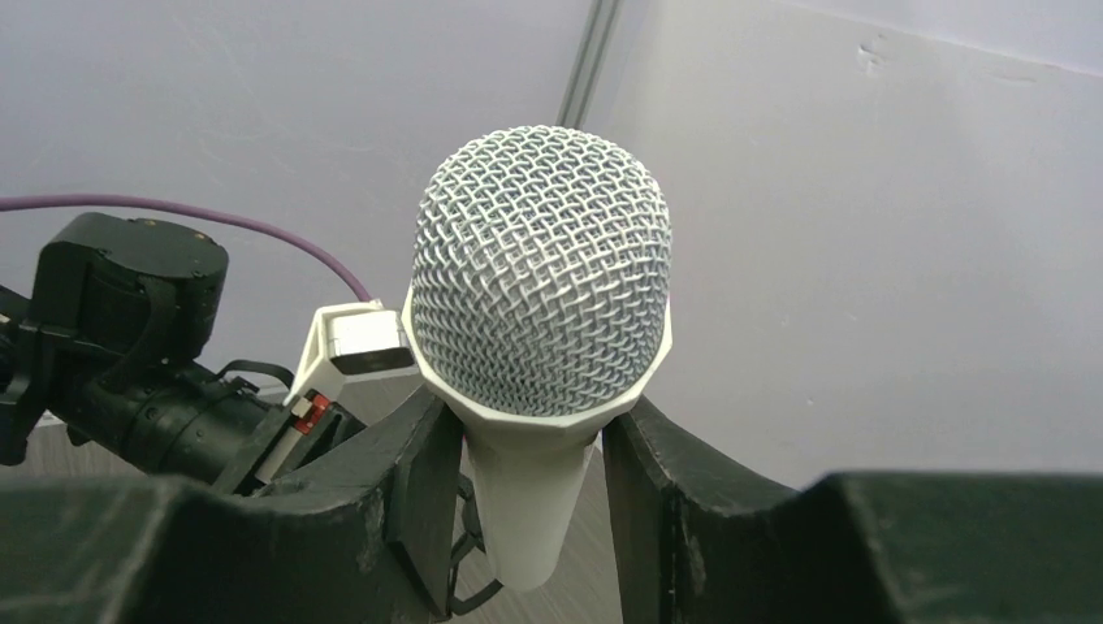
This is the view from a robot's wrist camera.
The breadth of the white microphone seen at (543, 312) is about 4.4cm.
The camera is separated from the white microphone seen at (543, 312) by 8.4cm.
